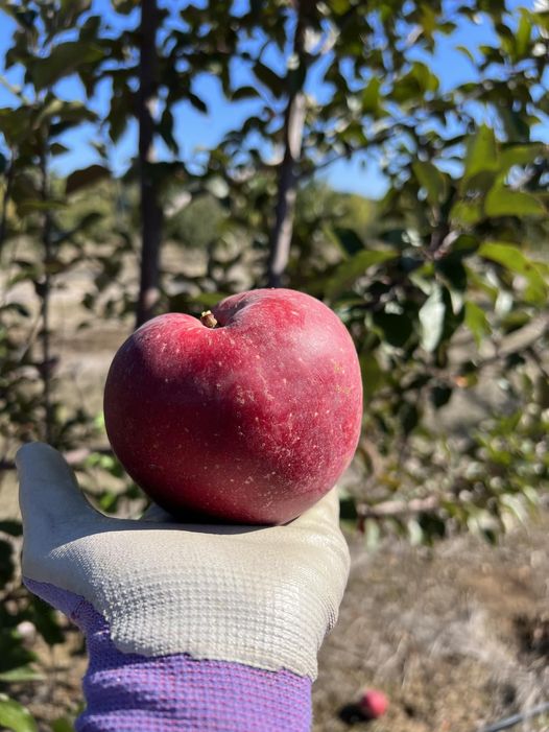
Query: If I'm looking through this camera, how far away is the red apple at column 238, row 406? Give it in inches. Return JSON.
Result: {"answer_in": 14.0}
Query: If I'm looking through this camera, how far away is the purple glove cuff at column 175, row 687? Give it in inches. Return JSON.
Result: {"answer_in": 11.8}
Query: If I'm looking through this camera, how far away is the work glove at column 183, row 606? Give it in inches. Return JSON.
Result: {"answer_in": 12.4}
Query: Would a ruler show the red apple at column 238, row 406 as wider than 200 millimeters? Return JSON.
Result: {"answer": false}
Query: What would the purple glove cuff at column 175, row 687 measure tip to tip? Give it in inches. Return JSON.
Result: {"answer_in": 3.8}
